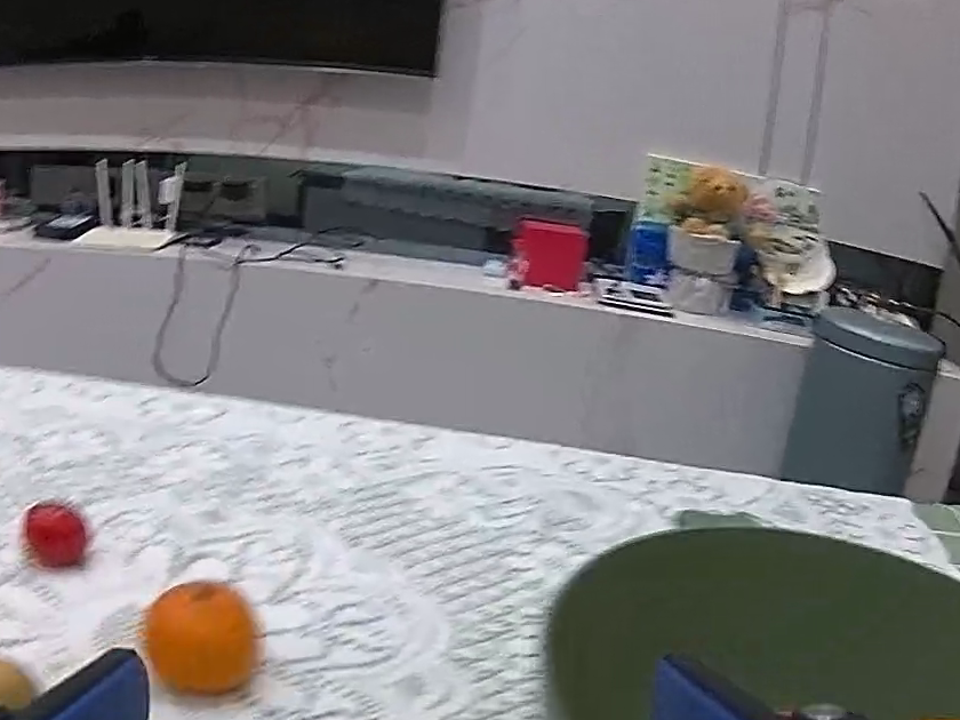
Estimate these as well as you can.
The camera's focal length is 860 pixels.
[INFO] width of the orange: 0.05 m
[INFO] viewer distance to the orange: 0.29 m
[INFO] the bowl depth: 0.29 m
